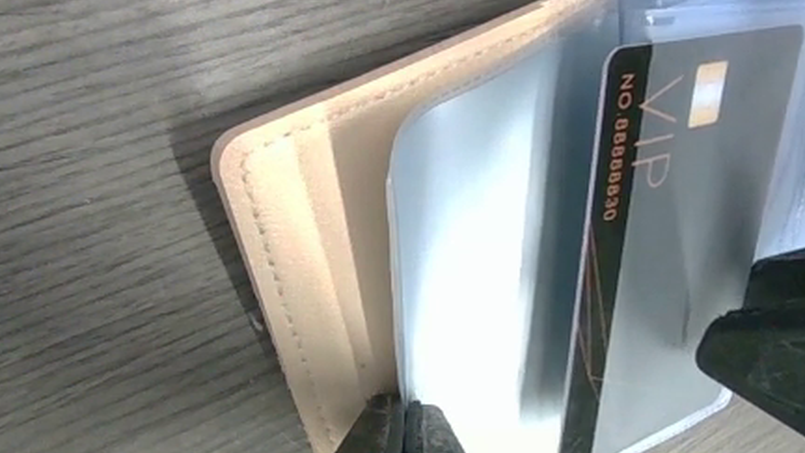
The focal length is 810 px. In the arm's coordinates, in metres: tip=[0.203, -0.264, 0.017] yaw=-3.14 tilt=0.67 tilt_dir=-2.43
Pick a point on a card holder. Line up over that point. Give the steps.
Card holder: pixel (300, 163)
Spot straight below the gripper: (381, 400)
Offset right in the image ≈ -0.016 m
Offset up in the image ≈ 0.049 m
Image right, in the arm's axes = (cos(yaw), sin(yaw)) = (cos(-3.14), sin(-3.14)) = (-1.000, -0.002)
Image up, in the arm's axes = (-sin(yaw), cos(yaw)) = (0.002, -1.000)
Move = offset right · image right + offset up · image up = -0.016 · (-1.000, -0.002) + 0.049 · (0.002, -1.000) = (0.016, -0.049) m
Target = tip + move = (0.203, -0.264) + (0.016, -0.049) = (0.219, -0.313) m
Length of the move = √(0.016² + (-0.049)²) = 0.052 m
Already lined up (within 0.02 m)? 0.052 ≥ 0.02, so no
